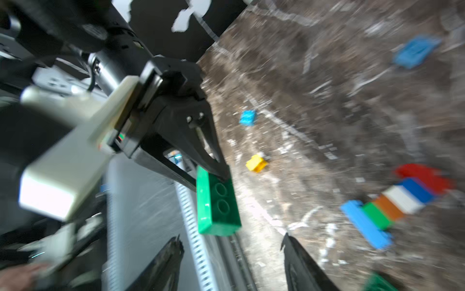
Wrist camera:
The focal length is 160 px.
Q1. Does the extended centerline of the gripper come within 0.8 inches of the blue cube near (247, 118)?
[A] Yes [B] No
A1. [B]

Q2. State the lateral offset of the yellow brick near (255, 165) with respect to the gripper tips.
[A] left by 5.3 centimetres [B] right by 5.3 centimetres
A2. [B]

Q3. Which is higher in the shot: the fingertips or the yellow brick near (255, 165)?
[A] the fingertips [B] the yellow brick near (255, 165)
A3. [B]

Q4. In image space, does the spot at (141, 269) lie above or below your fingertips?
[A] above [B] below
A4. [B]

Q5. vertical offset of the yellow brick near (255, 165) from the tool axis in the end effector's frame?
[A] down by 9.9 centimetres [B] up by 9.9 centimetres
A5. [A]

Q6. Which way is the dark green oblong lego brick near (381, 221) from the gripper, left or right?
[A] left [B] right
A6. [B]

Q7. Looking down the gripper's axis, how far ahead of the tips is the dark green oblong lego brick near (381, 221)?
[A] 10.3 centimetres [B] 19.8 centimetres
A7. [A]

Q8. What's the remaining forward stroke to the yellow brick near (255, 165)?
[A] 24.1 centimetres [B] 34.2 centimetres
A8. [A]

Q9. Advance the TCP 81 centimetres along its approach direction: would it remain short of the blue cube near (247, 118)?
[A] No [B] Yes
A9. [A]

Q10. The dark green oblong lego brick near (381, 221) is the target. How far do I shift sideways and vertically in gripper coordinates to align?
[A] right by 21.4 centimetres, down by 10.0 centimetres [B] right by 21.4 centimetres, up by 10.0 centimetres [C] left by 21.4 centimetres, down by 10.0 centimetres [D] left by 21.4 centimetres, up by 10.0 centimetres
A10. [A]

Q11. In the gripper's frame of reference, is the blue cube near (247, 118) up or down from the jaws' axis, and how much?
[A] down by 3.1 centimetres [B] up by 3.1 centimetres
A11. [A]

